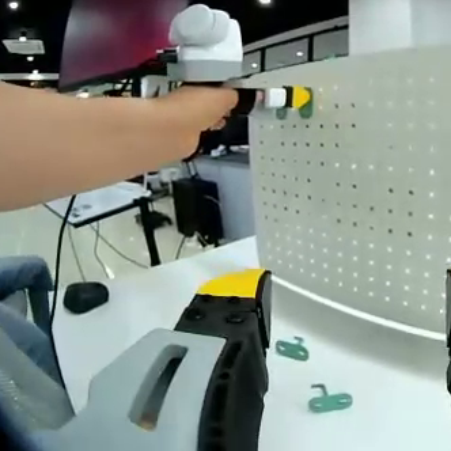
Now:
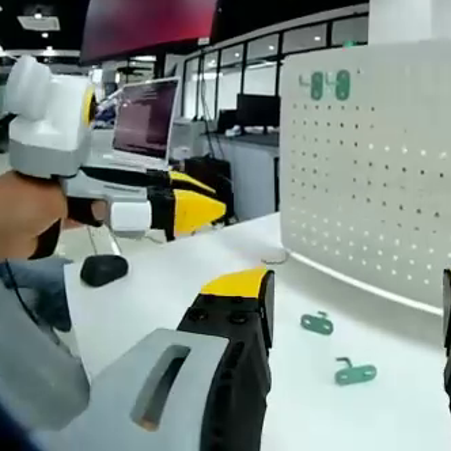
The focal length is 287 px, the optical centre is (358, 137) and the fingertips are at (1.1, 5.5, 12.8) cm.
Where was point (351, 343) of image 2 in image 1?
[326, 370]
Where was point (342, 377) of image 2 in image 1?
[316, 405]
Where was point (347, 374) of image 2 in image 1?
[321, 402]
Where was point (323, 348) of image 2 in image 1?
[298, 375]
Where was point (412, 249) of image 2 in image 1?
[389, 270]
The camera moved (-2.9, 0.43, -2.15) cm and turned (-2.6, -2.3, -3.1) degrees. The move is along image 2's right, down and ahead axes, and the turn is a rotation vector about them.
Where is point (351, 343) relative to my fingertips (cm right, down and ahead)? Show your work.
In image 1: (326, 370)
Lens distortion: too large to triangulate
Depth ≈ 28.6 cm
Right of the camera ≈ -0.9 cm
Down from the camera ≈ 25.2 cm
From the fingertips = (right, down, depth) - fingertips = (-0.9, 25.2, 28.6) - (1.1, 5.5, 12.8) = (-2.0, 19.7, 15.8) cm
Would the fingertips close on that exact spot? no
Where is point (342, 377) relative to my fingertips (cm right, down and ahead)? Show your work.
In image 1: (316, 405)
Lens distortion: too large to triangulate
Depth ≈ 21.5 cm
Right of the camera ≈ -1.6 cm
Down from the camera ≈ 24.3 cm
From the fingertips = (right, down, depth) - fingertips = (-1.6, 24.3, 21.5) - (1.1, 5.5, 12.8) = (-2.7, 18.8, 8.7) cm
Would the fingertips close on that exact spot? no
